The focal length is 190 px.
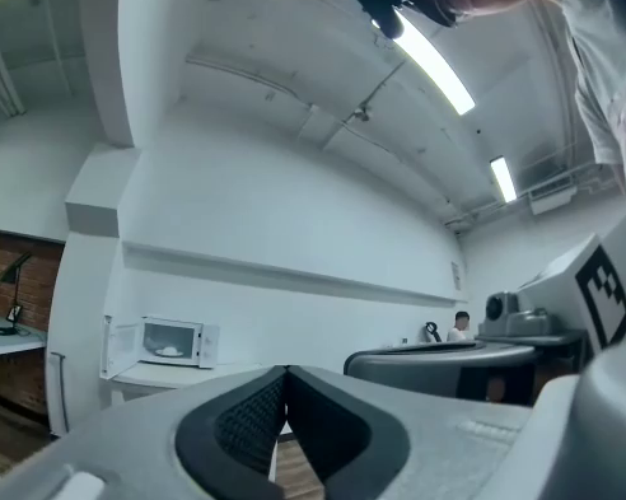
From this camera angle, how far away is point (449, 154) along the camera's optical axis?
2.65 m

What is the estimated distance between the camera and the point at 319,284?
186.4 cm

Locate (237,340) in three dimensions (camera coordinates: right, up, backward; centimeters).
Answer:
(-56.9, -68.3, -128.2)

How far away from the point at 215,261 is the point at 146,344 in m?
0.78

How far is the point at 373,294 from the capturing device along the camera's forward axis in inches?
88.19

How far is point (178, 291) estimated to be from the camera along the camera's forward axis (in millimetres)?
1171

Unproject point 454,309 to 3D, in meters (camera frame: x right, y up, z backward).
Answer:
(3.069, -1.191, -3.558)

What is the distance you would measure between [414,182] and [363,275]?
81.98 inches

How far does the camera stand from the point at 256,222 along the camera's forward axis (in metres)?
1.53

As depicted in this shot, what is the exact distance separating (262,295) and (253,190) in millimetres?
925

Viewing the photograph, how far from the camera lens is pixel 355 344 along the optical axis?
6.159 feet

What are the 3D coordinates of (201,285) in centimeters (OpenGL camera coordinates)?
(-83.4, -25.6, -127.9)

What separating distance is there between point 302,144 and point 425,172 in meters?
2.17

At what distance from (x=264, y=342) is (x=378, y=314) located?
143.6 centimetres

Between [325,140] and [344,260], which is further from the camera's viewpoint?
[325,140]

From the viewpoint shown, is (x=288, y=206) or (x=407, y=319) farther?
(x=407, y=319)

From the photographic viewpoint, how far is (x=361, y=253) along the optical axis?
2104 millimetres

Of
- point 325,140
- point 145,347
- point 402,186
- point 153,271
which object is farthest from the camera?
point 402,186

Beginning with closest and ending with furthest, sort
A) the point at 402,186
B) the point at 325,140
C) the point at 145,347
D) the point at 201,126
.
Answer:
the point at 145,347
the point at 201,126
the point at 325,140
the point at 402,186

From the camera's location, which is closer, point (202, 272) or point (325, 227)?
point (202, 272)

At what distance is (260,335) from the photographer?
1.39 metres

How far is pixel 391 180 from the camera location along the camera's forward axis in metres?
3.00

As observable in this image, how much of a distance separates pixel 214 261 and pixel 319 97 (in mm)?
2049
